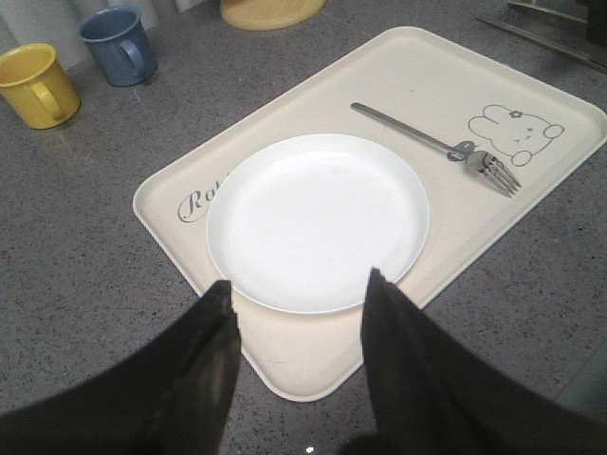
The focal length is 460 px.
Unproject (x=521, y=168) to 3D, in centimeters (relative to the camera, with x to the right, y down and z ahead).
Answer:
(18.8, -3.3, 40.6)

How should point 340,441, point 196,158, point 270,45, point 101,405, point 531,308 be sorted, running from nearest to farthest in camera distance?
point 101,405 < point 340,441 < point 531,308 < point 196,158 < point 270,45

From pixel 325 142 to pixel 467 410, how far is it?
1.266 ft

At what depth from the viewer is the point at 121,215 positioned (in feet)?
1.439

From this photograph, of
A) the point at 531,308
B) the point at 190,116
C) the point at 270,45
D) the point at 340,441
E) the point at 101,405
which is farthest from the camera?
the point at 270,45

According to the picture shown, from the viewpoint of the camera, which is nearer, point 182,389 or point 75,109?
point 182,389

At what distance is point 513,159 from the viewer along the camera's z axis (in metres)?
0.413

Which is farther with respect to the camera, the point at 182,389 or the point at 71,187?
the point at 71,187

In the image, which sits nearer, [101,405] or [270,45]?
[101,405]

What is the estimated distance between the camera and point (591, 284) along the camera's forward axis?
1.092 feet

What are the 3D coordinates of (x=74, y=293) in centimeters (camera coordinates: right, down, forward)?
(-19.2, 7.2, 39.1)

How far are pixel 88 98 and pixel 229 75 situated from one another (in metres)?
0.174

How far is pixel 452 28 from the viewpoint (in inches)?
21.69

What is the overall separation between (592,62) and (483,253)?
0.270 meters

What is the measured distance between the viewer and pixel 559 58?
49.1 centimetres

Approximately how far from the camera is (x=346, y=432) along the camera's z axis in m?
0.295

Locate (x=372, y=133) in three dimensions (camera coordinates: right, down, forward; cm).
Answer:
(6.7, -7.3, 46.0)

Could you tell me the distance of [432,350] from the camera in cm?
8.5

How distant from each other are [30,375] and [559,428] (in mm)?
385

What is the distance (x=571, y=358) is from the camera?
304 millimetres

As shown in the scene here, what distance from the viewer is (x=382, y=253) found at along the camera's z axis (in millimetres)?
369

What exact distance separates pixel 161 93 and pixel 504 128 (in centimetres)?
37.9

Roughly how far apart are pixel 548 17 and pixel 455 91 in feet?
0.556
